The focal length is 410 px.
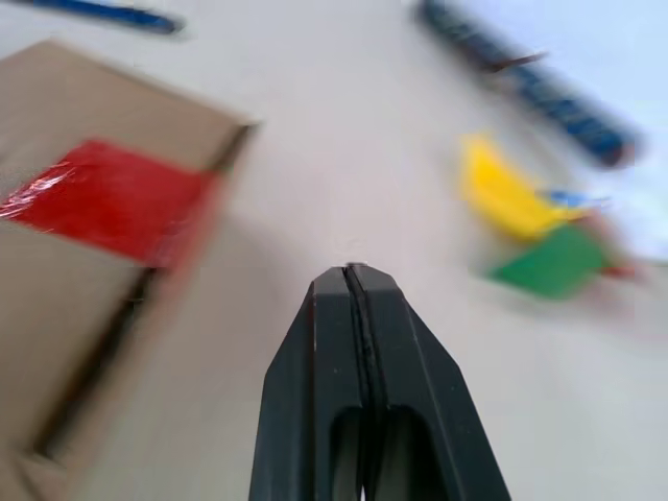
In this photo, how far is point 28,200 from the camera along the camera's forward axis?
0.106 m

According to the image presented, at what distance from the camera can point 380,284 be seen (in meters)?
0.078

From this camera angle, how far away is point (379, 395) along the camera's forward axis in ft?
0.193

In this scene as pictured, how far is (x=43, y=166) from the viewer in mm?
114

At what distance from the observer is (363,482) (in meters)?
0.062

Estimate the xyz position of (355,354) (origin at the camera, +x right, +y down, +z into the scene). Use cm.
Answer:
(0.5, 1.6, 6.4)

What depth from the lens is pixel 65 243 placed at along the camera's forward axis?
10.3 cm

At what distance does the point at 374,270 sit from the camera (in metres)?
0.087

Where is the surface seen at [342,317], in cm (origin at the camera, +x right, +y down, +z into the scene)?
(0.3, 1.1, 6.9)

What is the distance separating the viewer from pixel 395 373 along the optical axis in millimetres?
61

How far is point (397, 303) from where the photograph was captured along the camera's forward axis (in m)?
0.073
